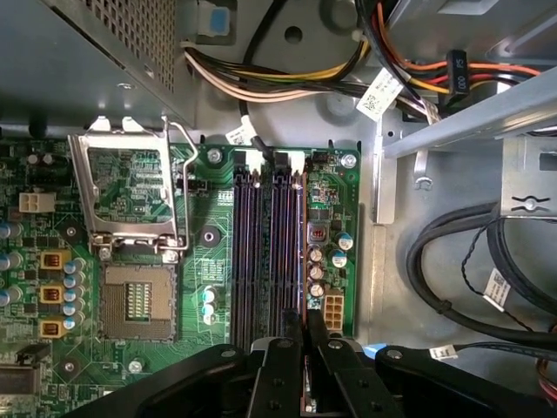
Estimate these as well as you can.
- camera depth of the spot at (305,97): 0.19 meters
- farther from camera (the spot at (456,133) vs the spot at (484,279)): The spot at (484,279)
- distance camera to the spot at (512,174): 0.14 meters
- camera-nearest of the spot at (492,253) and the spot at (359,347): The spot at (359,347)
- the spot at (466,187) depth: 0.20 meters
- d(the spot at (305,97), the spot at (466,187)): 0.11 meters
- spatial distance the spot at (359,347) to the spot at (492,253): 0.11 meters
